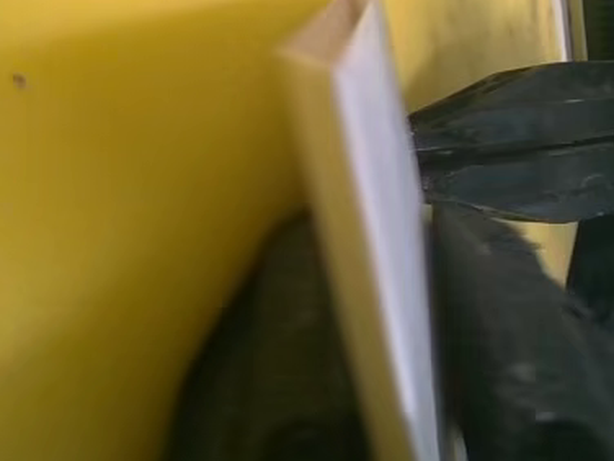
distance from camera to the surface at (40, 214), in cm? 5.5
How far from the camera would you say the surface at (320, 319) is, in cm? 6.5
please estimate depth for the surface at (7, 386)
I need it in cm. 5.4
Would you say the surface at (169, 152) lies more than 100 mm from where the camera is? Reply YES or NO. NO
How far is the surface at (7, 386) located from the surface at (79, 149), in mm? 21
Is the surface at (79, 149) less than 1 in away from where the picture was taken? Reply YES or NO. NO
